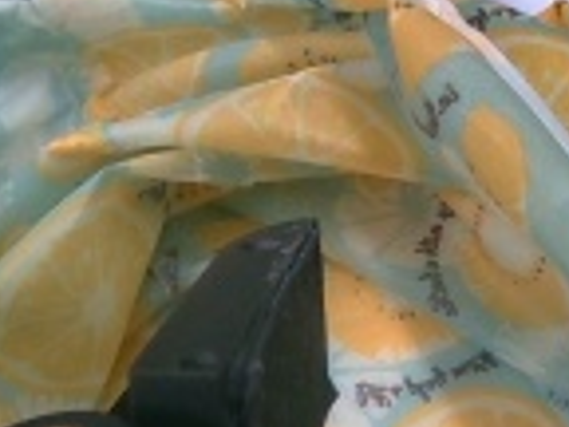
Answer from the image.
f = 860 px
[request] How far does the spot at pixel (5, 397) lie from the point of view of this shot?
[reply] 208 millimeters
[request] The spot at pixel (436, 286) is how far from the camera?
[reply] 205 millimeters
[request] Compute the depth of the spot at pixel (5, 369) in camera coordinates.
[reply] 204 millimeters
